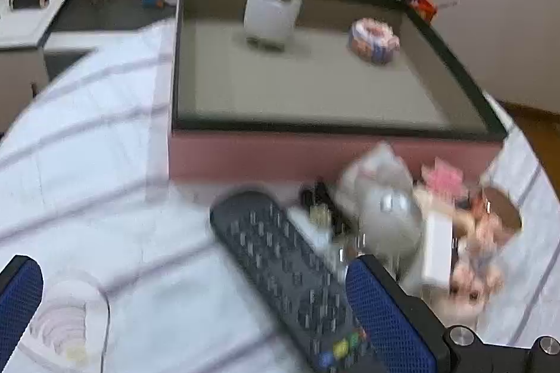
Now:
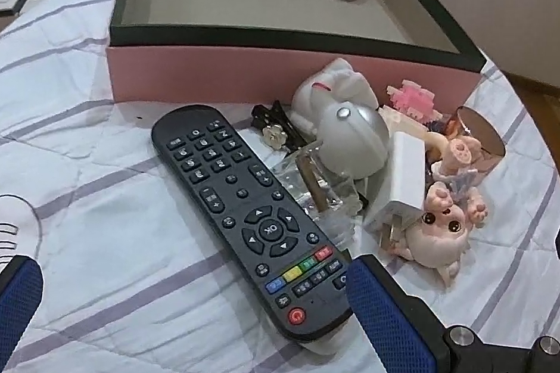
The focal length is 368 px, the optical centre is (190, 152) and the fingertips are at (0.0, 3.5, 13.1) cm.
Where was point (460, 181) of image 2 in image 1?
[481, 260]
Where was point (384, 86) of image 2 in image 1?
[418, 165]
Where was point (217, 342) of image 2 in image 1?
out of view
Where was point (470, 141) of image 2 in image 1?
[493, 224]
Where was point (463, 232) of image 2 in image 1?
[481, 300]
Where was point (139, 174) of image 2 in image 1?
[199, 257]
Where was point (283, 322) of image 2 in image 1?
out of view
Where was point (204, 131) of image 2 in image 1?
[260, 217]
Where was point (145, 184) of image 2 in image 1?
[205, 267]
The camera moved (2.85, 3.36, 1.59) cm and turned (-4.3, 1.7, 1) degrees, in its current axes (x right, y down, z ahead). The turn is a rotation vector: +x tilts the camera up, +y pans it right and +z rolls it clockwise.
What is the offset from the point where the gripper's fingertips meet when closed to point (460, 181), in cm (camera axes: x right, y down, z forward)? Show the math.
Same point in image 1: (481, 260)
Lens distortion: too large to triangulate
Estimated depth ≈ 15.8 cm
Right of the camera ≈ 14.4 cm
Down from the camera ≈ 1.6 cm
Offset = (right, down, depth) - fingertips = (14.4, 1.6, 15.8) - (0.0, 3.5, 13.1) = (14.4, -1.9, 2.7) cm
Would the fingertips close on that exact spot? no
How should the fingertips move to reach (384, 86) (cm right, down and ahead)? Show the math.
Same point in image 1: (418, 165)
Lens distortion: too large to triangulate
Estimated depth ≈ 22.9 cm
Right of the camera ≈ 13.6 cm
Down from the camera ≈ -4.6 cm
Offset = (right, down, depth) - fingertips = (13.6, -4.6, 22.9) - (0.0, 3.5, 13.1) = (13.6, -8.1, 9.8) cm
Would the fingertips close on that exact spot? no
